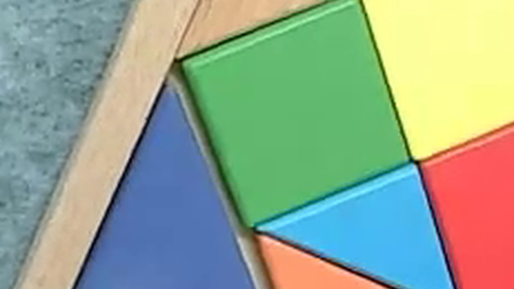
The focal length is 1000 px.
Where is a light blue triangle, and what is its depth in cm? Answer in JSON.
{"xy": [377, 230], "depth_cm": 20.1}
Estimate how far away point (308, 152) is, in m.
0.195
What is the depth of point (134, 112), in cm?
19.2
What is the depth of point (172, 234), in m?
0.199
